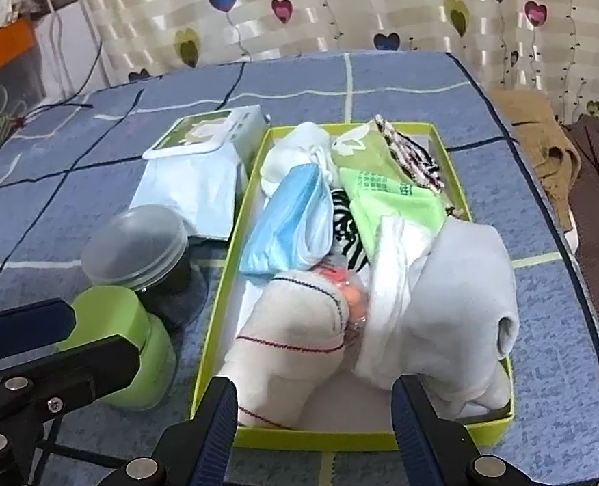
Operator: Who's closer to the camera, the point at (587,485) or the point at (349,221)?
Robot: The point at (587,485).
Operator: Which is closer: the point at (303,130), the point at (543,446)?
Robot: The point at (543,446).
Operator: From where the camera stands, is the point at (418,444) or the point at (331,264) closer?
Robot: The point at (418,444).
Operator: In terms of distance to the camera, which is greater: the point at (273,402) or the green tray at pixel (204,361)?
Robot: The green tray at pixel (204,361).
